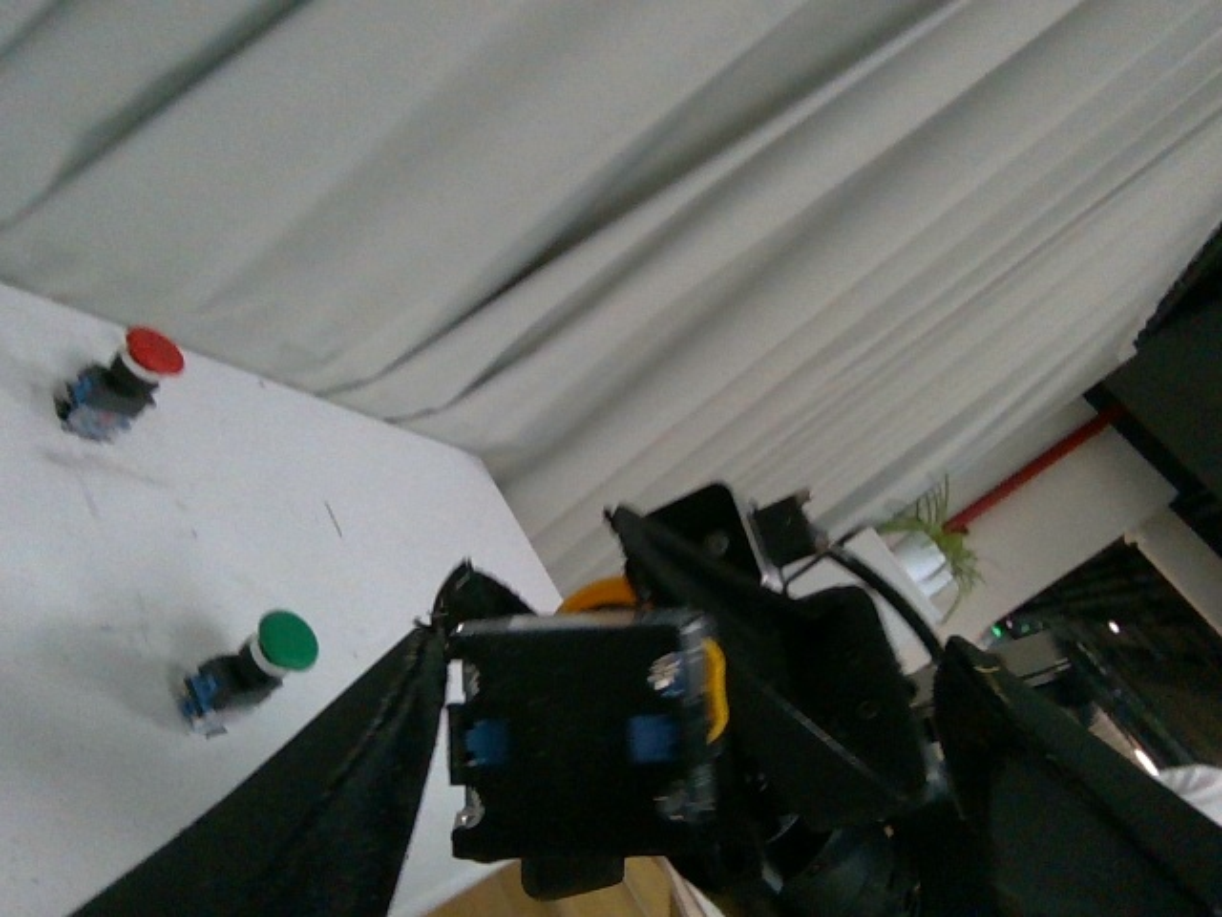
1. Tell me the actual length of the red button.
[A] 0.15 metres
[B] 0.28 metres
[C] 0.08 metres
[D] 0.52 metres
[C] 0.08 metres
2. So how far away from us is the red button in this picture?
[A] 1.31 metres
[B] 0.47 metres
[C] 2.19 metres
[D] 0.78 metres
[B] 0.47 metres
